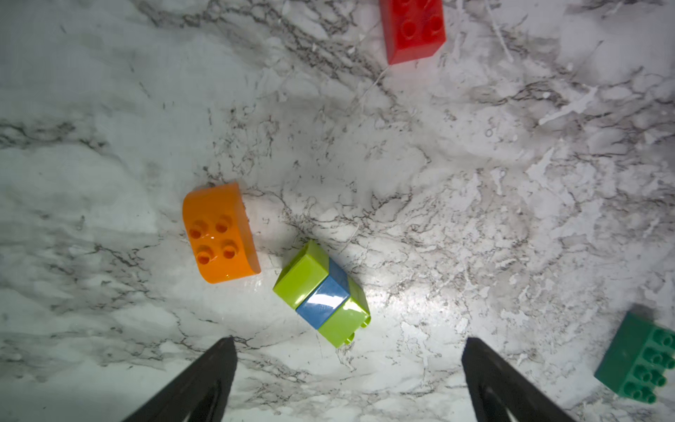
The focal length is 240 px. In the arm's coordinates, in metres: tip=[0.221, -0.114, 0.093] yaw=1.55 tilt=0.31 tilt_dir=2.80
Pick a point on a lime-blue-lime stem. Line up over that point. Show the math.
Lime-blue-lime stem: pixel (321, 294)
Going straight down, the gripper lands at: (336, 289)
Error right in the picture ≈ -0.009 m
Error up in the picture ≈ -0.003 m
Picture right, in the arm's axes = (cos(yaw), sin(yaw)) = (cos(1.55), sin(1.55)) = (0.021, 1.000)
Picture up, in the arm's axes = (-sin(yaw), cos(yaw)) = (-1.000, 0.021)
Move = error right * picture right + error up * picture up = -0.009 * (0.021, 1.000) + (-0.003) * (-1.000, 0.021) = (0.003, -0.009) m
Target = tip + move = (0.221, -0.114) + (0.003, -0.009) = (0.224, -0.123) m
Length of the move = sqrt(0.003^2 + (-0.009)^2) = 0.009 m
Lined up to begin with (within 0.02 m)? 0.009 < 0.02, so yes
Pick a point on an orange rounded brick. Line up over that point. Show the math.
Orange rounded brick: pixel (219, 234)
Going straight down, the gripper lands at: (336, 289)
Error right in the picture ≈ -0.072 m
Error up in the picture ≈ 0.030 m
Picture right, in the arm's axes = (cos(yaw), sin(yaw)) = (cos(1.55), sin(1.55)) = (0.021, 1.000)
Picture up, in the arm's axes = (-sin(yaw), cos(yaw)) = (-1.000, 0.021)
Move = error right * picture right + error up * picture up = -0.072 * (0.021, 1.000) + 0.030 * (-1.000, 0.021) = (-0.032, -0.071) m
Target = tip + move = (0.221, -0.114) + (-0.032, -0.071) = (0.189, -0.185) m
Length of the move = sqrt((-0.032)^2 + (-0.071)^2) = 0.078 m
Lined up to begin with (within 0.02 m)? 0.078 >= 0.02, so no
